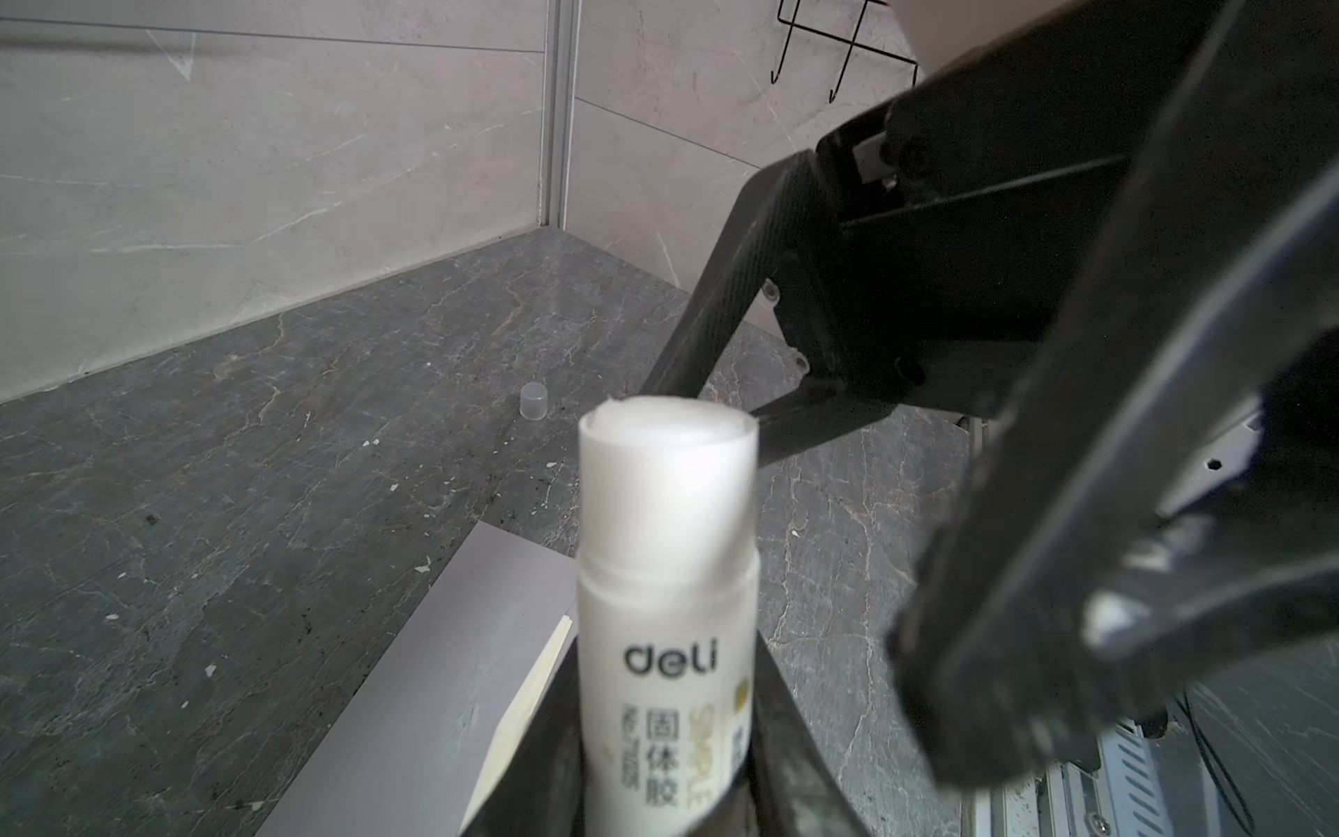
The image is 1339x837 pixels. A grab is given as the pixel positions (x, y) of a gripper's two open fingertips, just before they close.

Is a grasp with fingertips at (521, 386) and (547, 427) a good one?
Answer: Yes

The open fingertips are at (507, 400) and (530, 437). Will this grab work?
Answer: No

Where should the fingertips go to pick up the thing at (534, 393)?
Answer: [[509, 406], [556, 407]]

